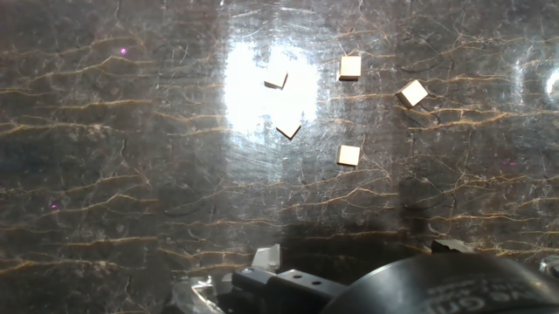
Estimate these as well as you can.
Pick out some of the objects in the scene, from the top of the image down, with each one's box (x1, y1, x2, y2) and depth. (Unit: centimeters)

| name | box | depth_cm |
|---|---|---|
| small wooden cube | [339, 56, 361, 80] | 40.3 |
| small wooden cube | [265, 69, 288, 89] | 41.7 |
| small wooden cube | [397, 80, 428, 108] | 40.2 |
| small wooden cube | [276, 120, 301, 140] | 41.9 |
| small wooden cube | [337, 145, 360, 166] | 40.7 |

